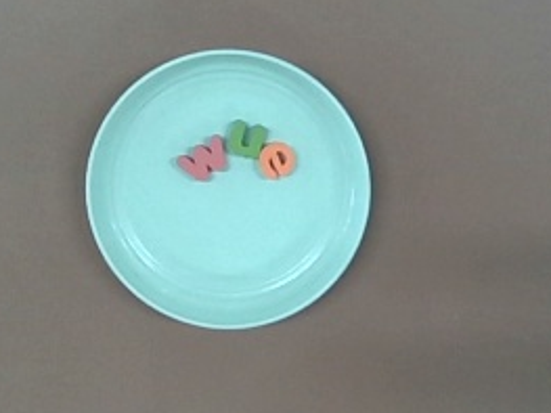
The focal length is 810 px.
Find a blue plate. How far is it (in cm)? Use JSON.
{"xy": [237, 248], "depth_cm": 59.7}
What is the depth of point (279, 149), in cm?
57.5
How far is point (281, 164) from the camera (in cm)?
57.8
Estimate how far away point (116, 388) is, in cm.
63.2
